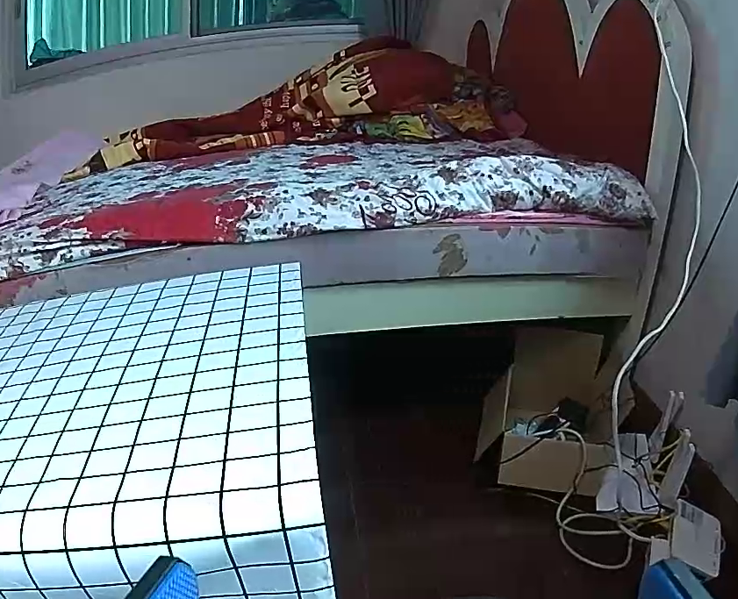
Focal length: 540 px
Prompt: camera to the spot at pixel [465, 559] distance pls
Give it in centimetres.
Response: Roughly 80.8cm from the viewpoint.

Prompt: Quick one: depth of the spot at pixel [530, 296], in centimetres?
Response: Roughly 102.3cm.

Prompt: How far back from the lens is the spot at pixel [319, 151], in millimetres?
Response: Roughly 1430mm.

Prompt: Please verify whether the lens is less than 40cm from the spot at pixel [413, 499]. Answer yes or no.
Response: No.

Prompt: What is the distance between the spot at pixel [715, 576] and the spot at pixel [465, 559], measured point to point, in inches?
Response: Roughly 17.7in in a straight line.

